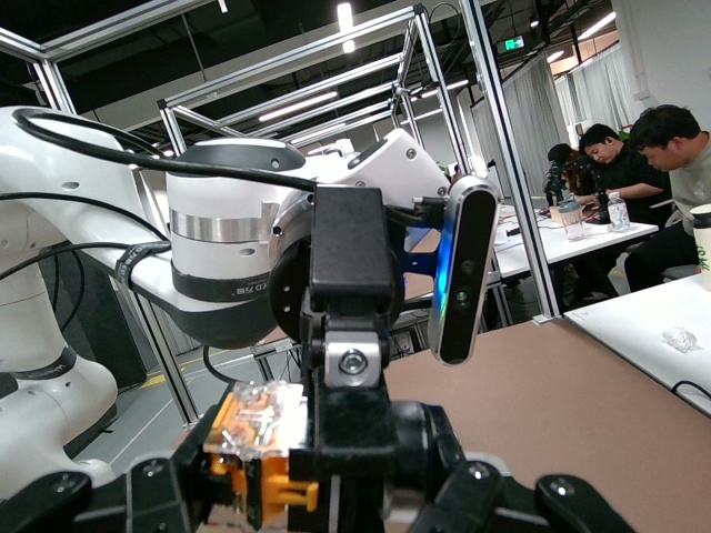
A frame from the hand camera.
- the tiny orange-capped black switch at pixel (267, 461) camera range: 11 cm
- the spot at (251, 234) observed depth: 29 cm
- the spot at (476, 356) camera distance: 121 cm
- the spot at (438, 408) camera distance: 15 cm
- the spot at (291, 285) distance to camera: 22 cm
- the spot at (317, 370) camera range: 13 cm
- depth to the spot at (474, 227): 19 cm
